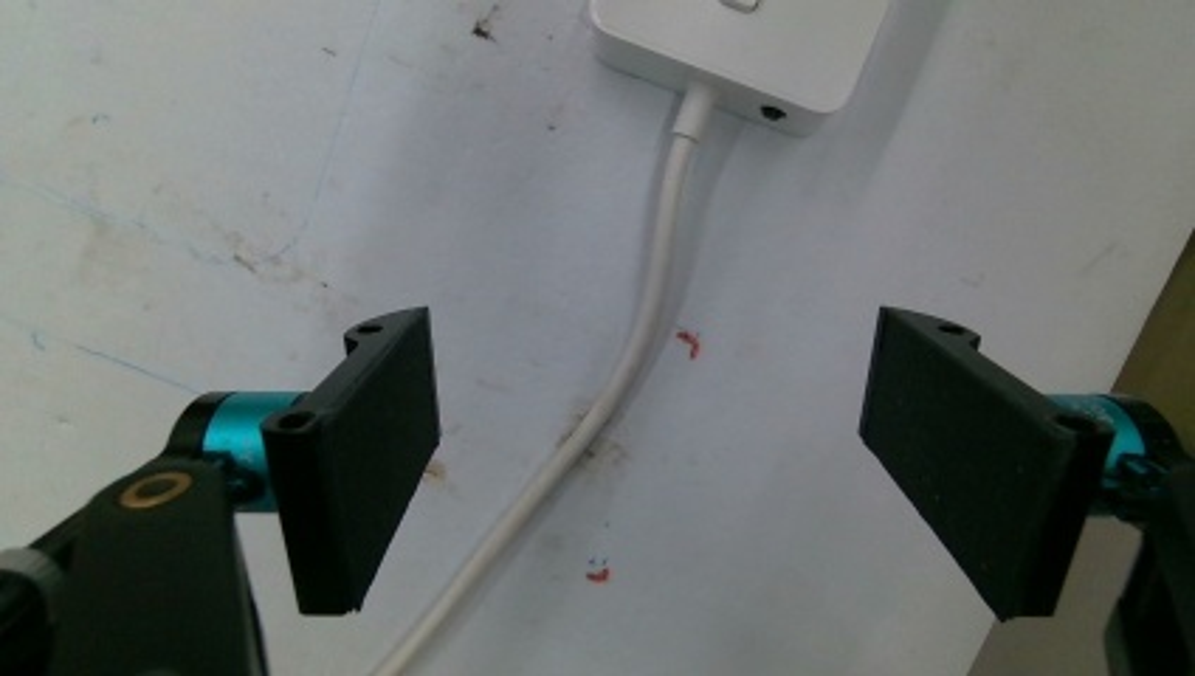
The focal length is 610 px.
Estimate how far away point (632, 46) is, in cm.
19.1
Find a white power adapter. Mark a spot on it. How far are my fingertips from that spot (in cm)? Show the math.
Where the fingertips would meet: at (649, 378), depth ≈ 11.4 cm
White power adapter: at (779, 52), depth ≈ 18.6 cm
Ahead = object depth - fingertip depth = 18.6 - 11.4 = 7.2 cm
Right of the fingertips ≈ 4.6 cm
Down from the fingertips ≈ -9.5 cm
Distance = √(ahead² + right² + down²) = √(7.2² + 4.6² + (-9.5)²) = 12.8 cm
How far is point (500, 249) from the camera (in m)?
0.23
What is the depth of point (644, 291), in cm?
22.1
